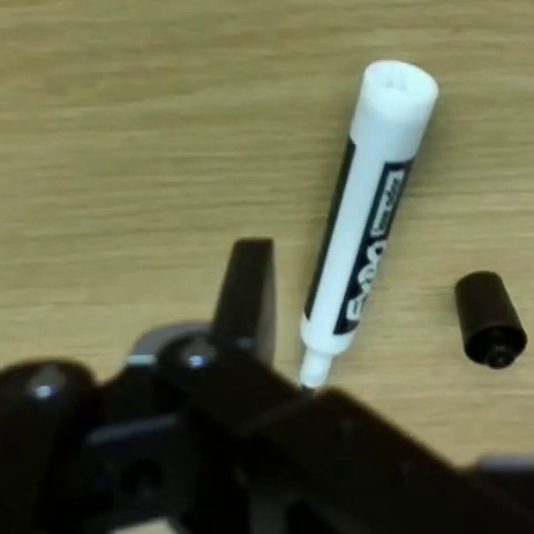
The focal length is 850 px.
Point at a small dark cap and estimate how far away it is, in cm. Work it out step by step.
Location: (496, 339)
Edges: (466, 276), (506, 367)
Span in pixels = sqrt((506 - 466)**2 + (367 - 276)**2) = 99 px
True span ~ 3.0 cm
Distance = focal length * true span / span in pixels = 850 * 3.0 / 99 = 25.8 cm
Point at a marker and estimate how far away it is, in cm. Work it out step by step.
Location: (398, 85)
Edges: (328, 218), (389, 233)
Span in pixels = sqrt((389 - 328)**2 + (233 - 218)**2) = 63 px
True span ~ 1.6 cm
Distance = focal length * true span / span in pixels = 850 * 1.6 / 63 = 21.6 cm
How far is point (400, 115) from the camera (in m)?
0.200
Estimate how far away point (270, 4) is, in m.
0.199
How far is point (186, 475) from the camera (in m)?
0.115
